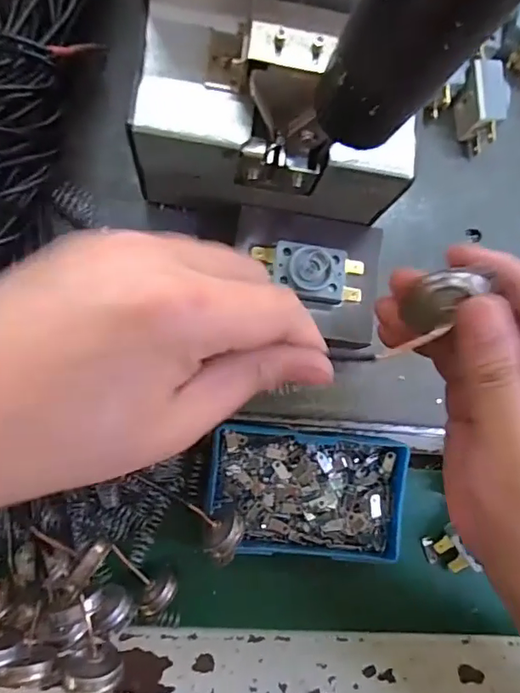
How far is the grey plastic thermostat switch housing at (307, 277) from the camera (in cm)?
26.4
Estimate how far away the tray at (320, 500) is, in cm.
29.8
